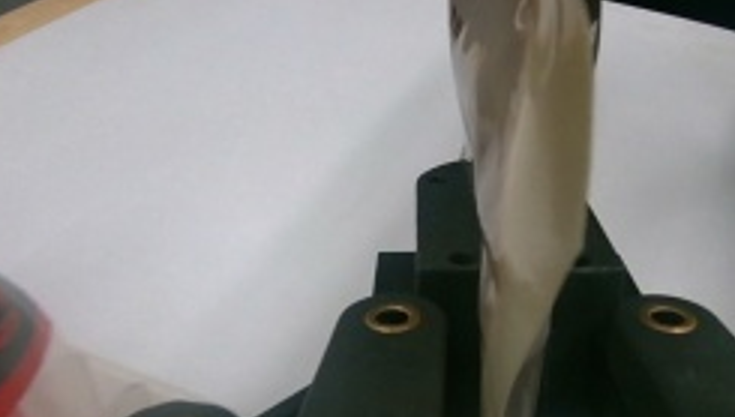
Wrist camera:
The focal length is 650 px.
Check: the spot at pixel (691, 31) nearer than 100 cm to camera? Yes
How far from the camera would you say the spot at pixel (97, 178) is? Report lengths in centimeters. 36.6 cm.
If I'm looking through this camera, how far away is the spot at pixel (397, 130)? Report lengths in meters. Around 0.402 m.
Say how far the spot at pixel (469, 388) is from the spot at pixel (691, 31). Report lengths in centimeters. Around 52.7 cm.
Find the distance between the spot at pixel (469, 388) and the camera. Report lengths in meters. 0.082 m or so.
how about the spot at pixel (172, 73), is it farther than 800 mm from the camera No
